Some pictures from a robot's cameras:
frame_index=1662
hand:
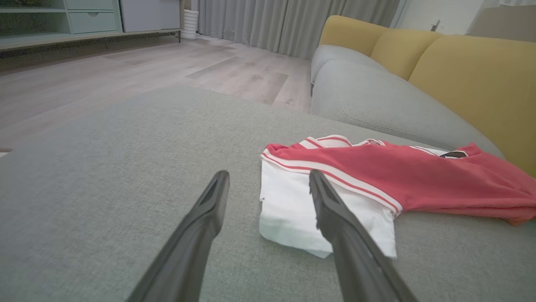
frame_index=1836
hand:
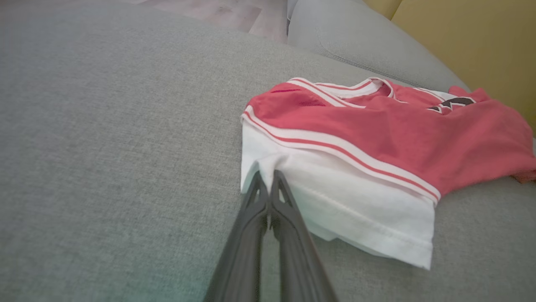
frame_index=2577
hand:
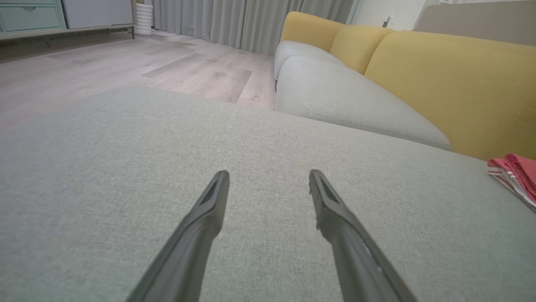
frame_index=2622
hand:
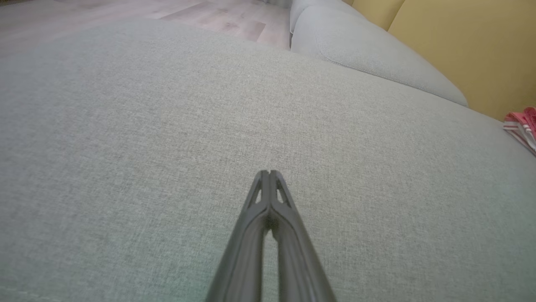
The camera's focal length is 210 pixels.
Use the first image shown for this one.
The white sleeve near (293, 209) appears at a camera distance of 0.190 m.
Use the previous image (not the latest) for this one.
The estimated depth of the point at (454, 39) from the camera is 0.840 m.
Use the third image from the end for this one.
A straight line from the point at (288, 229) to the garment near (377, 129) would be 0.128 m long.
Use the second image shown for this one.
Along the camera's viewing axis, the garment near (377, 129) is 0.160 m out.
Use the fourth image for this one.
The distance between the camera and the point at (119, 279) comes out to 0.108 m.
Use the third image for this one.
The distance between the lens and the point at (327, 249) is 0.181 m.
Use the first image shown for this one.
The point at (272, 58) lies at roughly 2.883 m from the camera.
